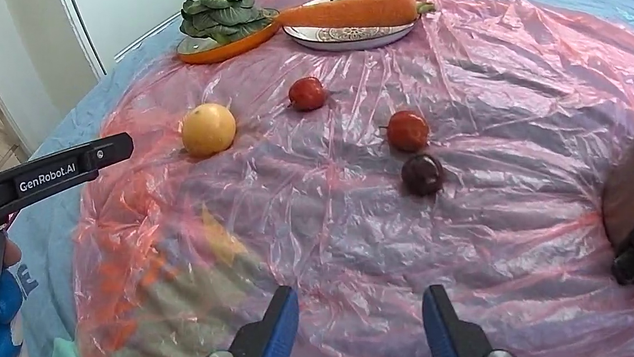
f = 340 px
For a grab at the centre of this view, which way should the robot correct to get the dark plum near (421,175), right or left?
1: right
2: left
1
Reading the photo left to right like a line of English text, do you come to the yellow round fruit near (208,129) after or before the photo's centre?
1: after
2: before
2
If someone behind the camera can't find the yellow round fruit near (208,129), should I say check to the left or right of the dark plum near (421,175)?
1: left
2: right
1
